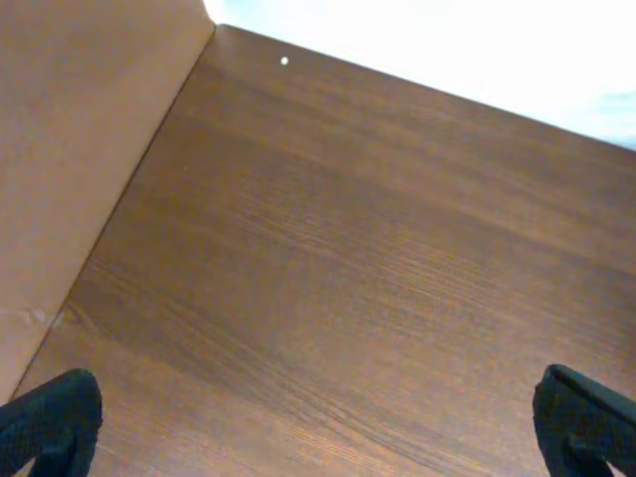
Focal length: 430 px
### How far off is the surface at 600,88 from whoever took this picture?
Roughly 43.6 cm.

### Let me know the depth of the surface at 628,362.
Roughly 43.5 cm.

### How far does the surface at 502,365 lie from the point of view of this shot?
Roughly 44.1 cm.

